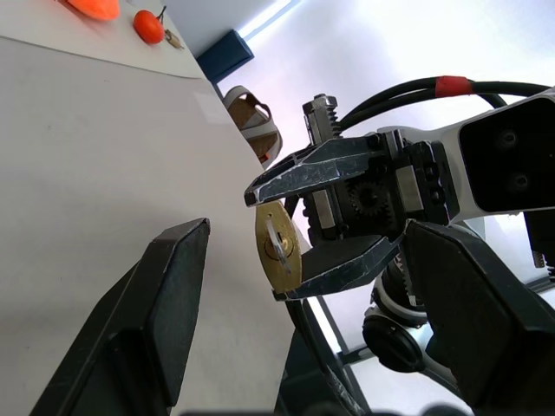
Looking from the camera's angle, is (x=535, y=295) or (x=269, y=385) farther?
(x=269, y=385)

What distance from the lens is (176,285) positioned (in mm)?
74

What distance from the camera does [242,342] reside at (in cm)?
32.6

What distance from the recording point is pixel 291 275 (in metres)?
0.10

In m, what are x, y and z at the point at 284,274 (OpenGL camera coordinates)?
(0.002, -0.019, -0.098)

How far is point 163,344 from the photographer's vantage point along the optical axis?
6.6 centimetres

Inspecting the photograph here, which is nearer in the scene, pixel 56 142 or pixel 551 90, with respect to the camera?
pixel 551 90

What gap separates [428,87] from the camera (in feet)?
0.54

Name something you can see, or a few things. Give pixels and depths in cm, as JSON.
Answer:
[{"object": "padlock", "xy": [279, 250], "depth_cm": 9.4}]

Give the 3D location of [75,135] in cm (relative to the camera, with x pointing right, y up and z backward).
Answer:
(-16.6, 6.1, -28.0)

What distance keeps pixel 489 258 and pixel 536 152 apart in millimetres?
83

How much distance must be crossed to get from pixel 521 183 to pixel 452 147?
0.03 metres

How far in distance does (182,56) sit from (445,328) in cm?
65.1

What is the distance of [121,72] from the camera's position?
0.40 metres

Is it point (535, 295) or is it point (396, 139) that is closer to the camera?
point (535, 295)

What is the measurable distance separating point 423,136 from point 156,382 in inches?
5.90

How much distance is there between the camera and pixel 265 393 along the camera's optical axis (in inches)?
12.47

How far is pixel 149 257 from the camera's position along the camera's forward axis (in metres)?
0.07
